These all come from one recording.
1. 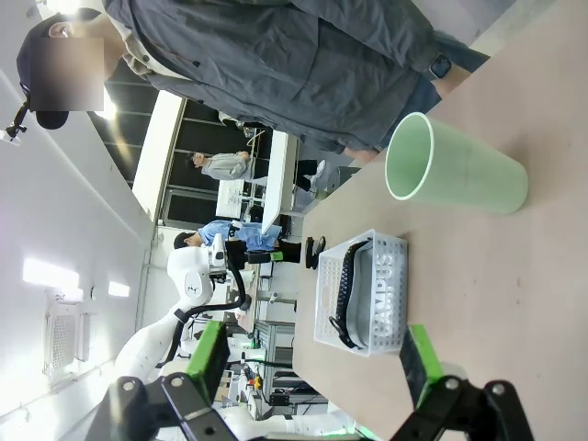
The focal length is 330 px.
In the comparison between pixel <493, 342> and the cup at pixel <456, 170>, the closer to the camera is the cup at pixel <456, 170>.
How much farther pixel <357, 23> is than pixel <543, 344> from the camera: 18 centimetres.
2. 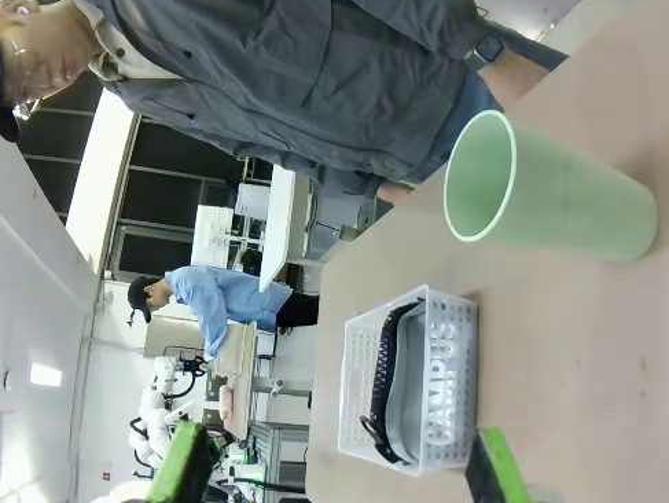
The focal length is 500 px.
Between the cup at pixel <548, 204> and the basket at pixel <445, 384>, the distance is 29 centimetres.
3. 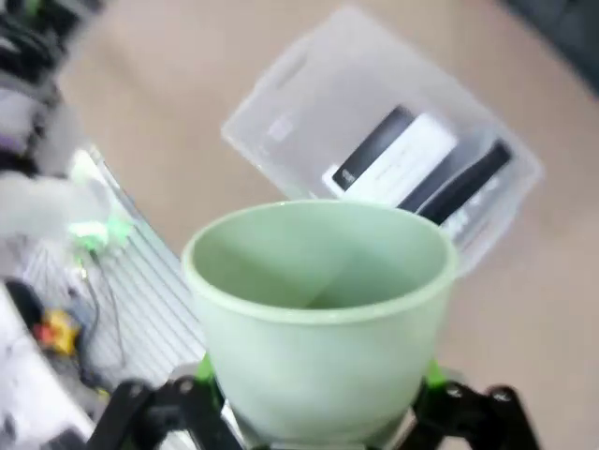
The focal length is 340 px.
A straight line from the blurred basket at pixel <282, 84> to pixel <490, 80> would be 27 centimetres long.
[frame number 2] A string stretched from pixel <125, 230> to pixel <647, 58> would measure 563 centimetres.
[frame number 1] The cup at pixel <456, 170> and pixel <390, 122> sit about 41 centimetres from each other.
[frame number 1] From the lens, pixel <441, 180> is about 28 centimetres away.
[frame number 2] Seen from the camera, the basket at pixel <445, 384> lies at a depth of 52 centimetres.
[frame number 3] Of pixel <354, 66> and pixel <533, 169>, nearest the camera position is pixel <533, 169>.
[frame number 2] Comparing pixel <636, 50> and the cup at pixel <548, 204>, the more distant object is pixel <636, 50>.
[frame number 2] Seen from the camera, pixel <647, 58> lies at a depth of 35 centimetres.
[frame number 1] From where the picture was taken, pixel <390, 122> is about 64 centimetres away.
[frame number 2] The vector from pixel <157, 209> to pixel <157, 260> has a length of 58 centimetres.
